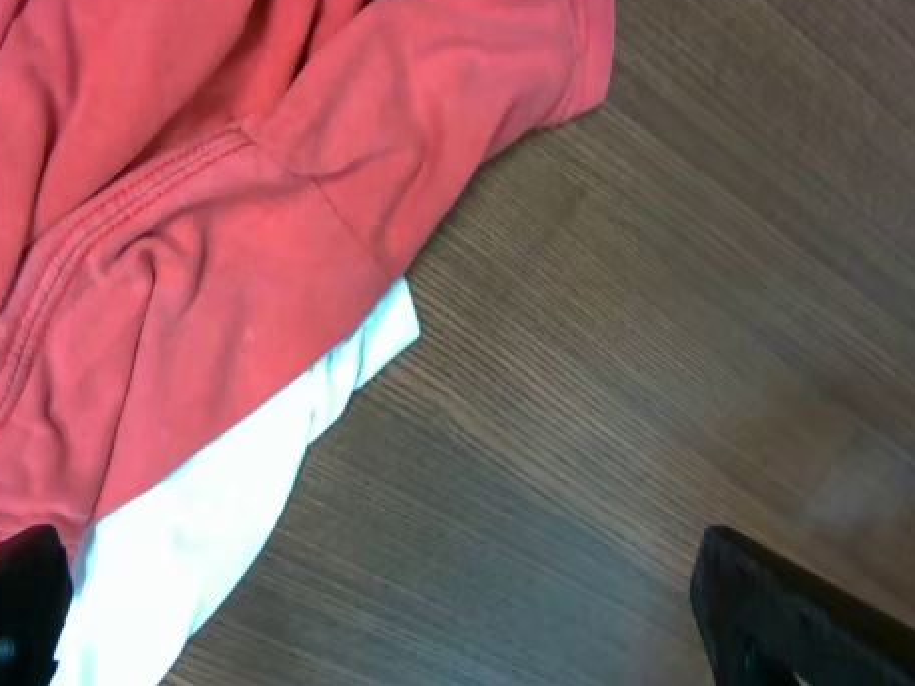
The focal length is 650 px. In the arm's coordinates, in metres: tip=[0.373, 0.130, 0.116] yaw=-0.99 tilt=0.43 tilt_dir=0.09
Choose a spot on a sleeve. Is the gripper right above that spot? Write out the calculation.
Sleeve: at (467, 62)
Where the gripper would land: (304, 403)
Error right in the image: about 0.047 m
Error up in the image: about 0.106 m
Image right, in the arm's axes = (cos(yaw), sin(yaw)) = (cos(-0.99), sin(-0.99)) = (0.549, -0.836)
Image up, in the arm's axes = (-sin(yaw), cos(yaw)) = (0.836, 0.549)
Move = error right * image right + error up * image up = 0.047 * (0.549, -0.836) + 0.106 * (0.836, 0.549) = (0.114, 0.019) m
Goal = tip + move = (0.373, 0.130) + (0.114, 0.019) = (0.487, 0.149) m
Distance to move = sqrt(0.114^2 + 0.019^2) = 0.116 m
Lined up (within 0.02 m)? 0.116 >= 0.02, so no
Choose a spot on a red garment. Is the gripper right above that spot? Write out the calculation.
Red garment: at (86, 222)
Where the gripper would land: (304, 403)
Error right in the image: about -0.062 m
Error up in the image: about 0.055 m
Image right, in the arm's axes = (cos(yaw), sin(yaw)) = (cos(-0.99), sin(-0.99)) = (0.549, -0.836)
Image up, in the arm's axes = (-sin(yaw), cos(yaw)) = (0.836, 0.549)
Move = error right * image right + error up * image up = -0.062 * (0.549, -0.836) + 0.055 * (0.836, 0.549) = (0.012, 0.082) m
Goal = tip + move = (0.373, 0.130) + (0.012, 0.082) = (0.385, 0.212) m
Distance to move = sqrt(0.012^2 + 0.082^2) = 0.083 m
Lined up (within 0.02 m)? 0.083 >= 0.02, so no
